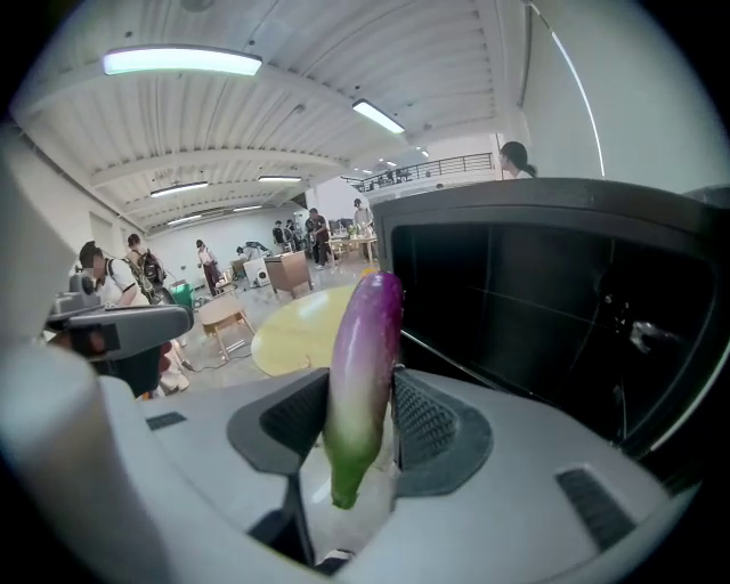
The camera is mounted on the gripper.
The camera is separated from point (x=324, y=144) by 2.96 m.
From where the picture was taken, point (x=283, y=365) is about 0.43 m away.
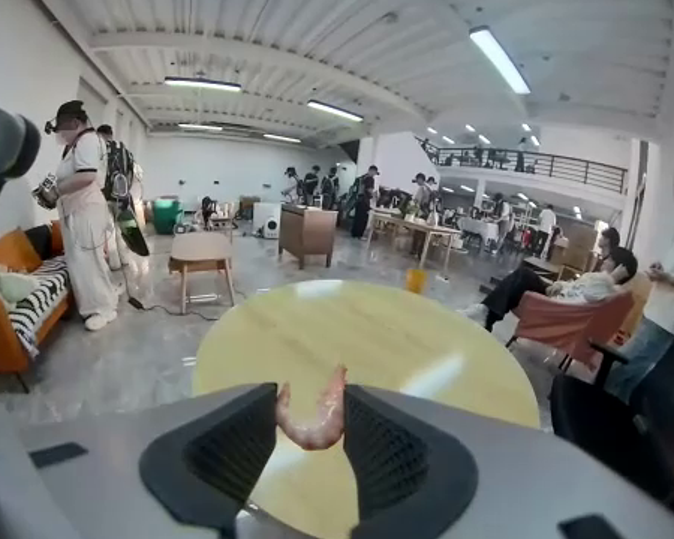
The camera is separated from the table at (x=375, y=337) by 0.43 m.
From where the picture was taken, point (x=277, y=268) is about 2.79 m away.
